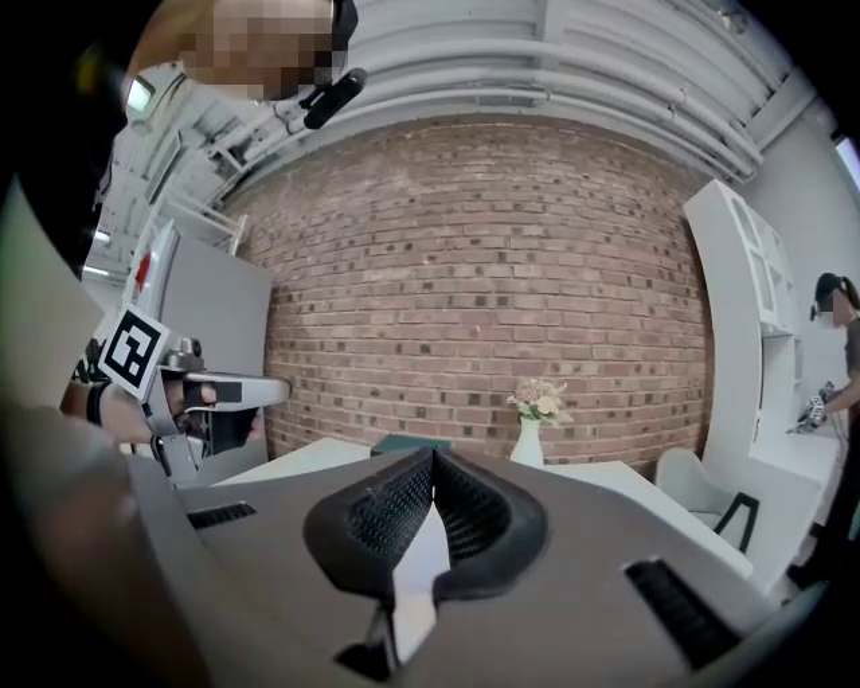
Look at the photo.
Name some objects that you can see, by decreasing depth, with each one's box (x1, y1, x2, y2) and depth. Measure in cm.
green box: [371, 434, 452, 457], 68.6 cm
white flower vase: [511, 418, 544, 468], 53.6 cm

